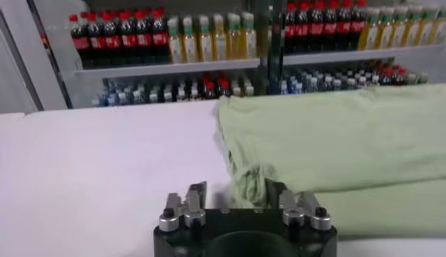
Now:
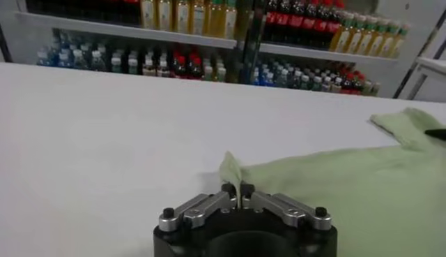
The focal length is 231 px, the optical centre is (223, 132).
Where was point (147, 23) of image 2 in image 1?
[176, 59]
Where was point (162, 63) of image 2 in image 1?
[194, 92]
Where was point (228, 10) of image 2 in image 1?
[247, 33]
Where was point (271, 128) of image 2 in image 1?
[287, 132]
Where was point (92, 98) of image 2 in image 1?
[128, 126]
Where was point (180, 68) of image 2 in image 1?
[210, 93]
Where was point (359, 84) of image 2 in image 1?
[400, 78]
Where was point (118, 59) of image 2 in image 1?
[155, 95]
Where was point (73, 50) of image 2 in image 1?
[118, 93]
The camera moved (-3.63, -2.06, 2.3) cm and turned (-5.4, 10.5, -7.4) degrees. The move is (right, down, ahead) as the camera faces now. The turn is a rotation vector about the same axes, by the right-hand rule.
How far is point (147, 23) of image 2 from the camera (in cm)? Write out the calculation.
In image 1: (176, 59)
Lens distortion: small
With the camera's turn undone = (176, 59) rotated by (5.4, -10.5, 7.4) degrees = (140, 21)
Shift in x = 140 - 147 = -7 px, too small to triangulate
Estimated depth ≈ 98.8 cm
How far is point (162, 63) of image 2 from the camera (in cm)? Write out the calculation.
In image 1: (194, 92)
Lens distortion: small
With the camera's turn undone = (194, 92) rotated by (5.4, -10.5, 7.4) degrees = (156, 61)
Shift in x = 156 - 162 = -6 px, too small to triangulate
Estimated depth ≈ 109.3 cm
